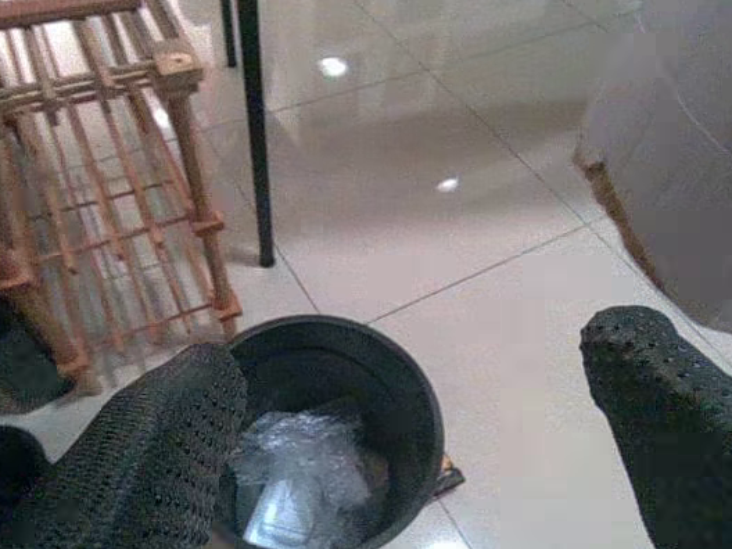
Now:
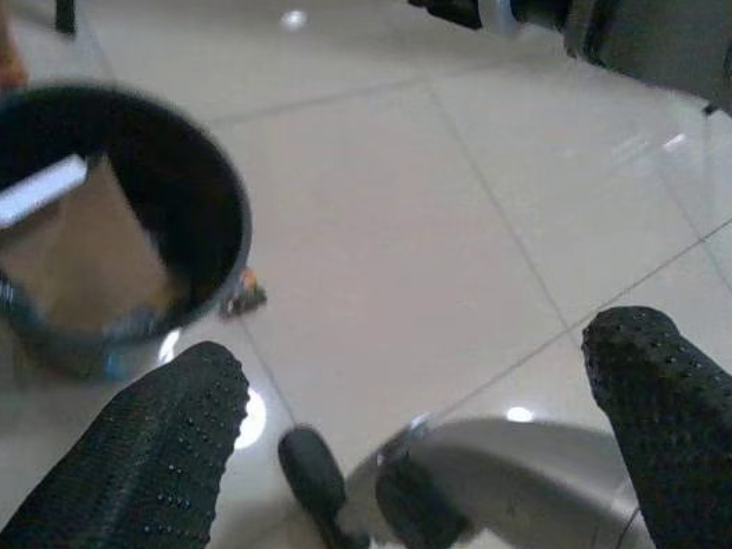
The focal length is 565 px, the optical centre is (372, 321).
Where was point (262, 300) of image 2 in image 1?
[461, 481]
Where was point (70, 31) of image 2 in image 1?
[271, 264]
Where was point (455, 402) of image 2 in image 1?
out of view
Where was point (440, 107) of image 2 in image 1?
[609, 247]
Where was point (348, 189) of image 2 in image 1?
[529, 350]
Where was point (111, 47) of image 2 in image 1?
[302, 267]
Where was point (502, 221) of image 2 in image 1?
[709, 351]
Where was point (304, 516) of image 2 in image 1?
out of view
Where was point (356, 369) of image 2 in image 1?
[572, 545]
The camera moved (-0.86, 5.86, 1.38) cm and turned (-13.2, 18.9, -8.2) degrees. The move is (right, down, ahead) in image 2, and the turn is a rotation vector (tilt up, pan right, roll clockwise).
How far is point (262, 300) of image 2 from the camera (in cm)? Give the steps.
Same point in image 1: (461, 481)
Lens distortion: small
Corrected for the turn = (461, 481) rotated by (13.2, -18.9, 8.2) degrees = (259, 344)
Shift in y = 344 − 300 = 44 px
Pixels from centre = 344 − 321 = 23 px
Depth = (focal length × move down − pixels from centre × move ahead) / shift = (565 × 5.86 − 23 × 1.38) / 44 = (3310.9 − 31.74) / 44 = 3279.16 / 44 = 74.5 cm
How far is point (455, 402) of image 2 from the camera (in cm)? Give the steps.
Same point in image 1: out of view, so can't triangulate
Depth by eye ≈ 84.4 cm
